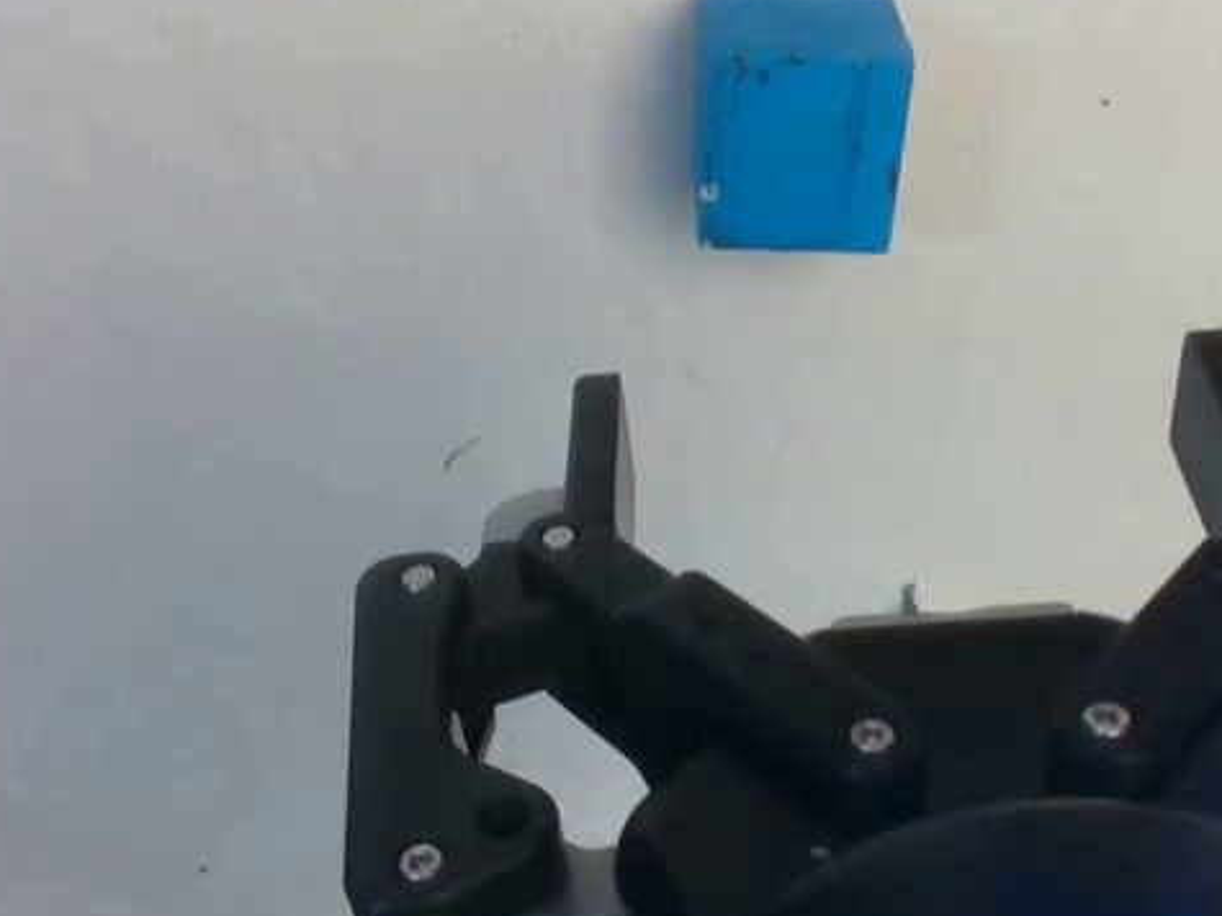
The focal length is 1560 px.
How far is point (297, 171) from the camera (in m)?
0.43
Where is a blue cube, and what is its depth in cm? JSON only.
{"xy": [803, 119], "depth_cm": 37.2}
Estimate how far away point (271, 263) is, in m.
0.45
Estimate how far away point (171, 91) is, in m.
0.41
